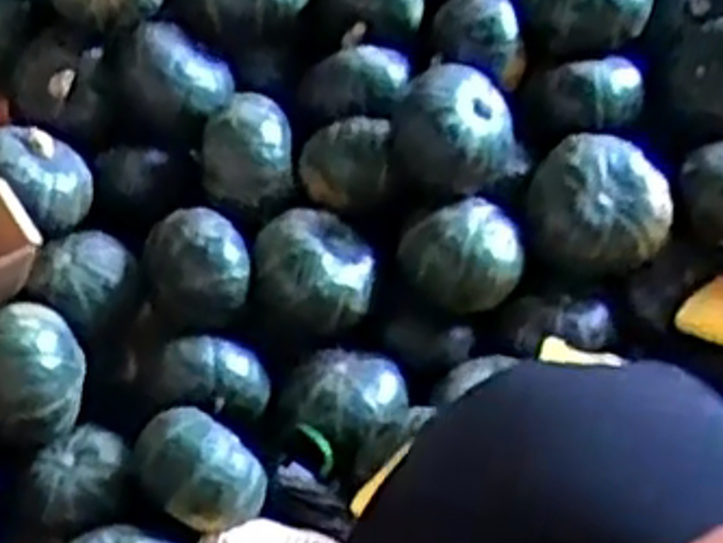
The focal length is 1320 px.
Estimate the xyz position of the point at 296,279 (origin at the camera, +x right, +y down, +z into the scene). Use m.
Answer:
(-0.046, 0.006, 0.924)

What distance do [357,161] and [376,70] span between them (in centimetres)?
8.5

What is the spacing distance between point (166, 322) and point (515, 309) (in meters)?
0.256

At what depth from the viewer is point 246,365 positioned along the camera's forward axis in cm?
93.5

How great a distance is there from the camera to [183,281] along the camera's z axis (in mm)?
954

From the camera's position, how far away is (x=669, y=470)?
0.474 metres

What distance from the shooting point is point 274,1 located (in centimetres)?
105.9

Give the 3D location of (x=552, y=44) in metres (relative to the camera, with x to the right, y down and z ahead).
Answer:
(0.147, -0.176, 1.073)

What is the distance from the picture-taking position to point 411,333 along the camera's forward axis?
0.973 m

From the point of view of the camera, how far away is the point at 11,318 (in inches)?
34.15

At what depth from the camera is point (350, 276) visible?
95.3cm

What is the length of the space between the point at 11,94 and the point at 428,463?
2.106ft

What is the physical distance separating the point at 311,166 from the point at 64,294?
0.213 meters

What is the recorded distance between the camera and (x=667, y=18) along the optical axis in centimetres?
105.2

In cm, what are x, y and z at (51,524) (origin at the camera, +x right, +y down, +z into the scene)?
(-21.2, 17.3, 87.9)

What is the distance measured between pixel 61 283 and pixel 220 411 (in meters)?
0.149

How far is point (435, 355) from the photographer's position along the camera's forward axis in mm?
967
